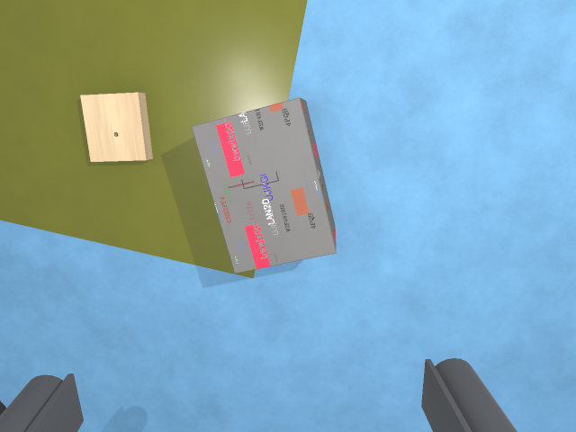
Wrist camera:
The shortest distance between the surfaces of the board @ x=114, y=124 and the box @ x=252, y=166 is 0.080 m.
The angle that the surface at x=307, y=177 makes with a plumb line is 90 deg.
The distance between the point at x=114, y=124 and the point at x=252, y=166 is 0.184 m.
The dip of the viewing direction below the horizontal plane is 75 deg.
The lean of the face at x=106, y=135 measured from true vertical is 90 deg.
